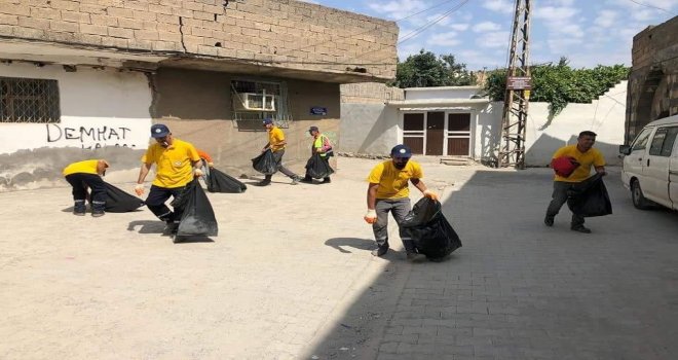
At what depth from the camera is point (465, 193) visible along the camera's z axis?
12117 millimetres

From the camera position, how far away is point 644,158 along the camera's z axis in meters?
8.88

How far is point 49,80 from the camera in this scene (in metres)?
9.86

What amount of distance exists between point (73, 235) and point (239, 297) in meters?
3.20

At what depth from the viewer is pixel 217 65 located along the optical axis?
37.4ft

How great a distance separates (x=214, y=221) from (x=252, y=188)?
5.24 meters

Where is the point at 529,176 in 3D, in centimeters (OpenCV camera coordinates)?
(602, -11, 1662)

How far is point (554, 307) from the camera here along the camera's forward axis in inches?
170

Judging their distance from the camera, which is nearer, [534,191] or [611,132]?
[534,191]

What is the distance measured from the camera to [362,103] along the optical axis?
23500 mm

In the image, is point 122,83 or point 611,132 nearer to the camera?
point 122,83

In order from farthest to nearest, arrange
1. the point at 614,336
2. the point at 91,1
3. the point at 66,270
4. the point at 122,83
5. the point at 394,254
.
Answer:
the point at 122,83, the point at 91,1, the point at 394,254, the point at 66,270, the point at 614,336

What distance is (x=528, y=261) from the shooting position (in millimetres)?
5844

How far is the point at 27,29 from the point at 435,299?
305 inches

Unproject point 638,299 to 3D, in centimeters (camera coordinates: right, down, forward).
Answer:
(252, 101, 443)

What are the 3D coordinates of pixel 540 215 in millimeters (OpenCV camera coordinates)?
(3479, 611, 9062)

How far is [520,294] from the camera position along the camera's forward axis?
467cm

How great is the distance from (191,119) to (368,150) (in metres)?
12.4

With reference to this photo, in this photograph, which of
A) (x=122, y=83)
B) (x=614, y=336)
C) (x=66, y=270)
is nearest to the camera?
(x=614, y=336)

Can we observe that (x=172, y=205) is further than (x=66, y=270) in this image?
Yes

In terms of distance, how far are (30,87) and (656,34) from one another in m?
15.0

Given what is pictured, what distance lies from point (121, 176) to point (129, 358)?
28.0 ft

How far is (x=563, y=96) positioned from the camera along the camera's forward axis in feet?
65.2
